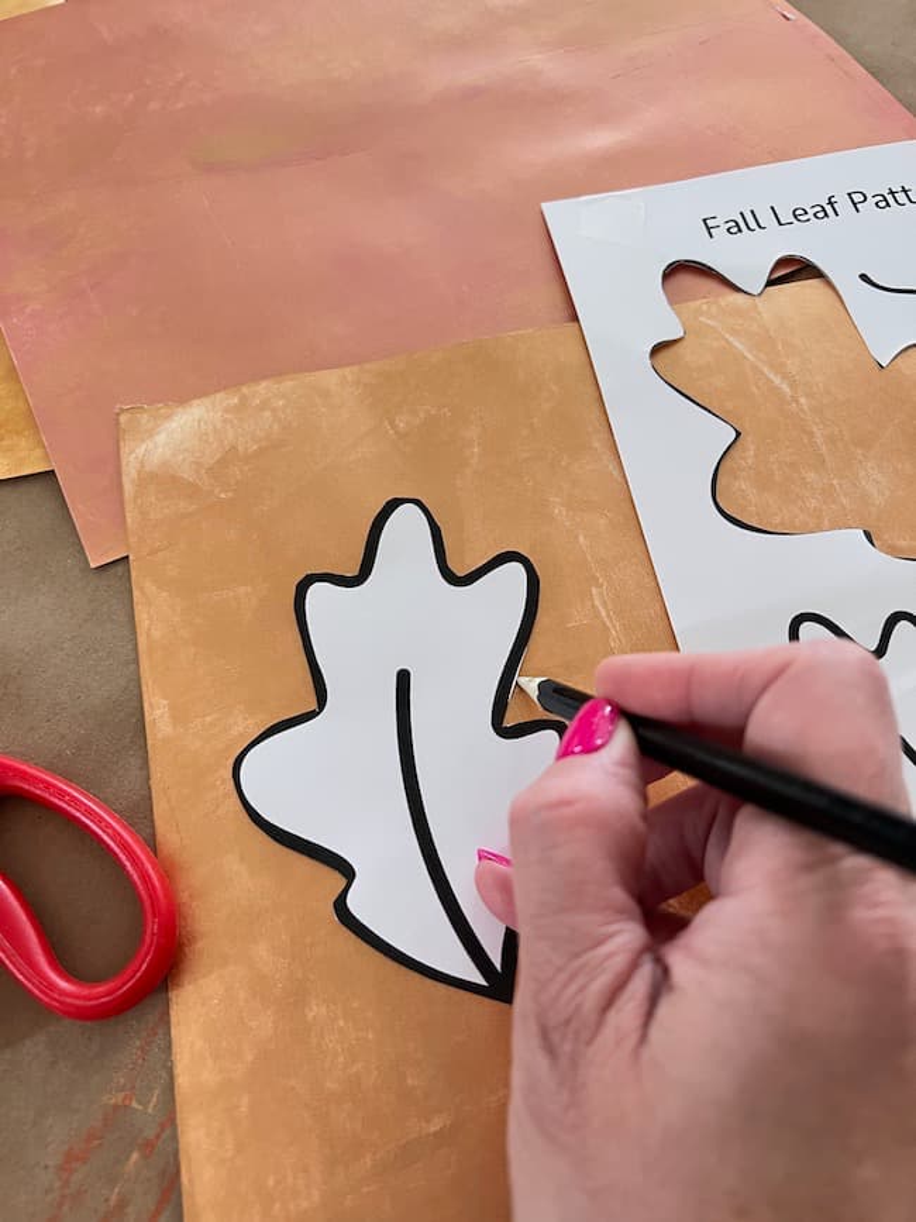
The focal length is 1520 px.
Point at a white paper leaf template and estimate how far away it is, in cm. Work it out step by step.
Position in the image: (407, 746)
Endpoints: (407, 501), (407, 966)
Size in pixels = 966 − 501 = 465 px
Real size ≈ 13.0 cm
Distance = focal length × real size / size in pixels = 1520 × 13.0 / 465 = 42.5 cm
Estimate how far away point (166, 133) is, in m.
0.559
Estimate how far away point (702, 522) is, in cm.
45.9
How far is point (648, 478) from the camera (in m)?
0.467
